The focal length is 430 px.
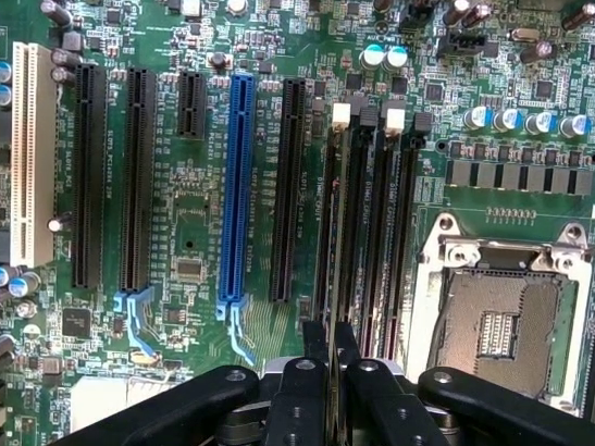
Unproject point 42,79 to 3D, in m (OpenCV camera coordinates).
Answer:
(-0.098, -0.055, 0.161)

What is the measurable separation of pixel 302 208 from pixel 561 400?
0.145 metres

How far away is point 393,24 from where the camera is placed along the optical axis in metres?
0.173

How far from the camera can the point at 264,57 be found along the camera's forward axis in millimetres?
174

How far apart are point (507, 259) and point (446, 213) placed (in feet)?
0.109

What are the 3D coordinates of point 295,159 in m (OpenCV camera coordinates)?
(-0.001, -0.026, 0.174)

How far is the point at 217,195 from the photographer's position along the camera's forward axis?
0.180 meters

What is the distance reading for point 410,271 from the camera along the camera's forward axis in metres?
0.184

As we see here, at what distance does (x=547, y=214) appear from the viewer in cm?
18.3

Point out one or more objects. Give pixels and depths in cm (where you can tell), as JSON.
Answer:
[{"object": "socket", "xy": [500, 313], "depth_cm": 18.6}, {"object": "ram", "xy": [331, 396]}, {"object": "motherboard", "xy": [202, 209], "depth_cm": 18.0}]

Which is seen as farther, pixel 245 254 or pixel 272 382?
pixel 245 254

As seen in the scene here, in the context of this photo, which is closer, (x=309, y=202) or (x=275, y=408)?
(x=275, y=408)

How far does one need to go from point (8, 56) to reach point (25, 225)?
7.0 cm

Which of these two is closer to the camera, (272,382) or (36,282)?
(272,382)

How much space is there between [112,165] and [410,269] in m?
0.133

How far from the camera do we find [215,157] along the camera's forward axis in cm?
17.8

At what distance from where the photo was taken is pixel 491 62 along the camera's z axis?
0.576 feet

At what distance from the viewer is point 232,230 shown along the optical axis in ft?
0.572
